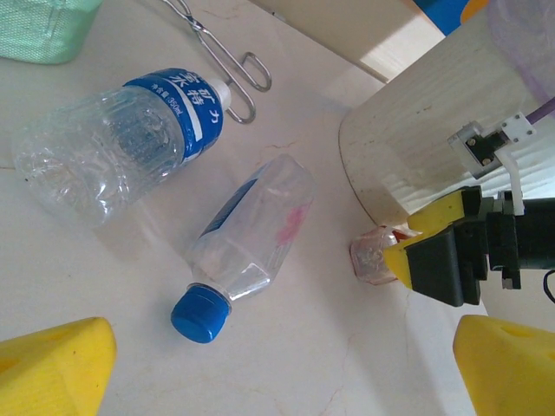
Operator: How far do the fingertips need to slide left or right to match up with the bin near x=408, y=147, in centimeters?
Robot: Roughly 14.5 centimeters to the right for the bin near x=408, y=147.
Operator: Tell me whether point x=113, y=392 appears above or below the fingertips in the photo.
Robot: In the photo, point x=113, y=392 is below the fingertips.
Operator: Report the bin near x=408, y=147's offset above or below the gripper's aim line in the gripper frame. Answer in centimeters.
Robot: For the arm to point straight at the bin near x=408, y=147, its up/down shift in gripper coordinates is 3.5 centimeters down.
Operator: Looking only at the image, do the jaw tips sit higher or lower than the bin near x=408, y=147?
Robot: The jaw tips are lower in the image.
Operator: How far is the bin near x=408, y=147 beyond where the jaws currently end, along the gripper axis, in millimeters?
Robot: Still 312 millimeters.
